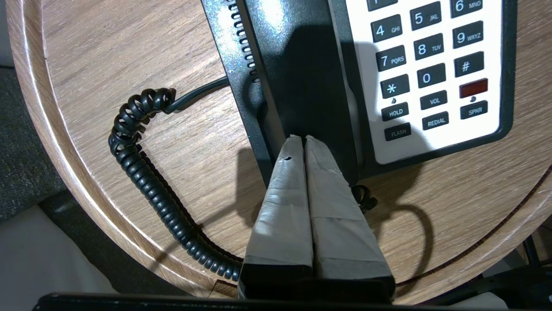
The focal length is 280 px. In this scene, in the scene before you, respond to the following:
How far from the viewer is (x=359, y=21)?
13.8 cm

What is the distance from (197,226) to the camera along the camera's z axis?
0.221 m

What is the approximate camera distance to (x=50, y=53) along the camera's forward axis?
0.190m

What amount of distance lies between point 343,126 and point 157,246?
177mm

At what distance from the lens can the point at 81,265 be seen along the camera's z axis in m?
0.502

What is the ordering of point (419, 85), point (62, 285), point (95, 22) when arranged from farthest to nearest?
point (62, 285)
point (95, 22)
point (419, 85)

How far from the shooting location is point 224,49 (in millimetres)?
156

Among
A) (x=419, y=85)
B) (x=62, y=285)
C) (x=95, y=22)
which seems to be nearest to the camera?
(x=419, y=85)

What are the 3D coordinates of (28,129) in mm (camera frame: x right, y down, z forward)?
(-464, -53, 509)

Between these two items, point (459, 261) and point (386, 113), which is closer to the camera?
point (386, 113)

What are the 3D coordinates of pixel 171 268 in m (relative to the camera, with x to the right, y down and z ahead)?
(-0.087, 0.089, 0.225)

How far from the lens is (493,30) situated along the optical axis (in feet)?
0.458

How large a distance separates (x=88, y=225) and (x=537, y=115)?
0.707m

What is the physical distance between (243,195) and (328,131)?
0.098 metres

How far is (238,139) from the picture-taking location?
0.207 meters

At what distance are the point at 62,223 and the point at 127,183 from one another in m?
0.430

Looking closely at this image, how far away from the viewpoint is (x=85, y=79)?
0.640 ft

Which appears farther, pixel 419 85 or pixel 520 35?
pixel 520 35

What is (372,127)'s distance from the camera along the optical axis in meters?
0.159

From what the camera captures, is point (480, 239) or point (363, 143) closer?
point (363, 143)

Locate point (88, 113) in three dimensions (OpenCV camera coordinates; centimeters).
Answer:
(-13.9, -3.3, 20.1)

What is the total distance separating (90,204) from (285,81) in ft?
0.588

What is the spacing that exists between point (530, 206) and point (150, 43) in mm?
299
